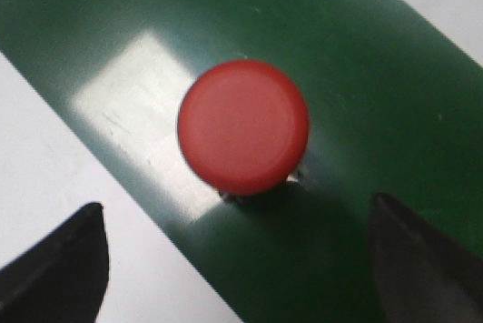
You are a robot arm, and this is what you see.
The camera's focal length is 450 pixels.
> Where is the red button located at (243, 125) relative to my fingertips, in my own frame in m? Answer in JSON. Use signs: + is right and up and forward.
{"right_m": -0.001, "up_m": 0.026, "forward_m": 0.010}
